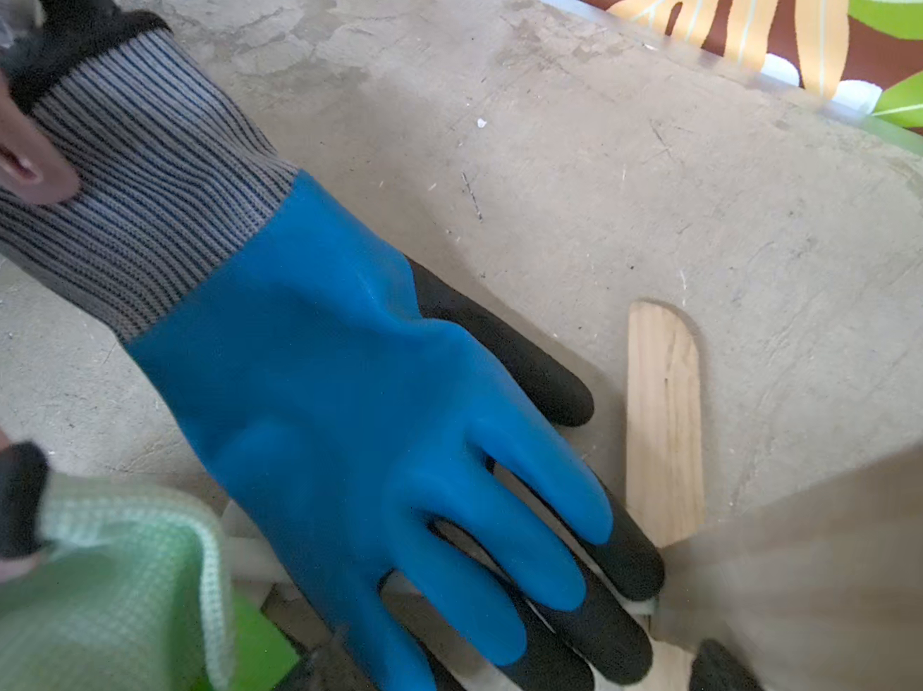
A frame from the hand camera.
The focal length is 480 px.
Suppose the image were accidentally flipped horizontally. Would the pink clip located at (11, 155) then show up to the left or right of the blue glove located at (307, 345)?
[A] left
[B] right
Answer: [B] right
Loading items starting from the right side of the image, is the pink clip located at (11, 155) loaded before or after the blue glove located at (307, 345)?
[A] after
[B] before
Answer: [A] after
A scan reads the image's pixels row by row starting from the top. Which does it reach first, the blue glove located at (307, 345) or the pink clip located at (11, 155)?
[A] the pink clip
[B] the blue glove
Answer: [A] the pink clip
